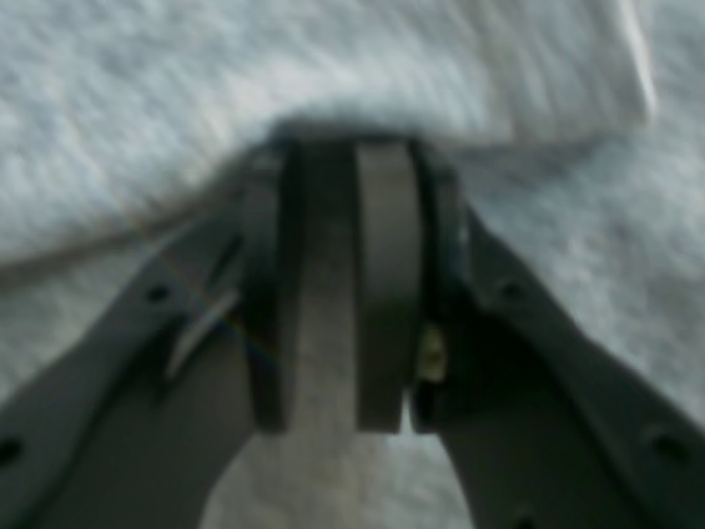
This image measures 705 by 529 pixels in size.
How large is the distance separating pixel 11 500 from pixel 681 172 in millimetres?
125

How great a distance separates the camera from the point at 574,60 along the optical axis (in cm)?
12.2

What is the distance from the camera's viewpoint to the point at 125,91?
11.0 cm

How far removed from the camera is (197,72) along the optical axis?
112 millimetres

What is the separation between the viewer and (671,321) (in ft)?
0.447

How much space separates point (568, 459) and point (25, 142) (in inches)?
3.71

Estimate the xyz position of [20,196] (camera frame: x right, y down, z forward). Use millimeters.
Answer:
(-55, -11, 111)

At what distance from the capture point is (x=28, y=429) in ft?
0.213

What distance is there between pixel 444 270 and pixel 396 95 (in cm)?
4.0

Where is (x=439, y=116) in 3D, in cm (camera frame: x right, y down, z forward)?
(1.6, -2.7, 12.1)

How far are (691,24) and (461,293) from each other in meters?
0.084

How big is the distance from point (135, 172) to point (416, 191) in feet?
0.155

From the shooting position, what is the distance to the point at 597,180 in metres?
0.131

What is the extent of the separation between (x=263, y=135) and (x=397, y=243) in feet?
0.113

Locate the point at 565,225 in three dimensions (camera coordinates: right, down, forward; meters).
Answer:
(0.041, -0.008, 0.131)

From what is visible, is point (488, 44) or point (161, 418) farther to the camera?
point (488, 44)

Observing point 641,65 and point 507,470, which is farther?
point 641,65

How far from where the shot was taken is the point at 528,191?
0.130 m

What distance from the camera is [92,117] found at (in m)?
0.110

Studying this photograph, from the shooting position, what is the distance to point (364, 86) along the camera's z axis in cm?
11.7

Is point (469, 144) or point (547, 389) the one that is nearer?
point (547, 389)
